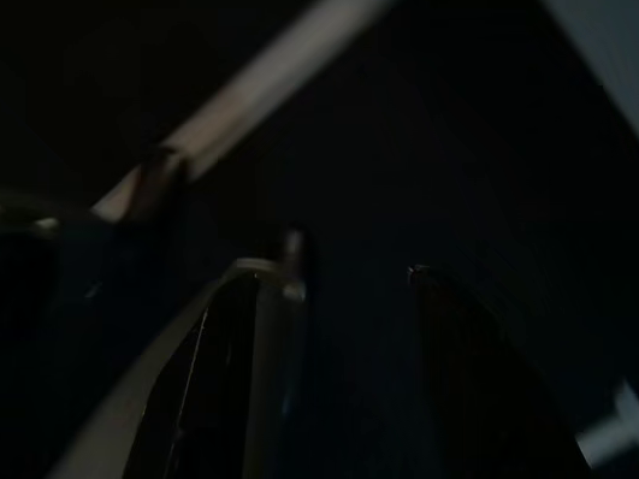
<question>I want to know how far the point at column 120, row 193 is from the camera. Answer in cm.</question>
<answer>59.4 cm</answer>
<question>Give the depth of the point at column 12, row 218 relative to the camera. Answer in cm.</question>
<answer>29.1 cm</answer>
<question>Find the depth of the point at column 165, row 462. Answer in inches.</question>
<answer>2.5 in</answer>
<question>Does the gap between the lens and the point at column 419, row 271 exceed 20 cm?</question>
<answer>no</answer>
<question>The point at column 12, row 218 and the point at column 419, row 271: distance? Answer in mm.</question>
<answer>281 mm</answer>
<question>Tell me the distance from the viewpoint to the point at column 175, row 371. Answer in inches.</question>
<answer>3.0 in</answer>
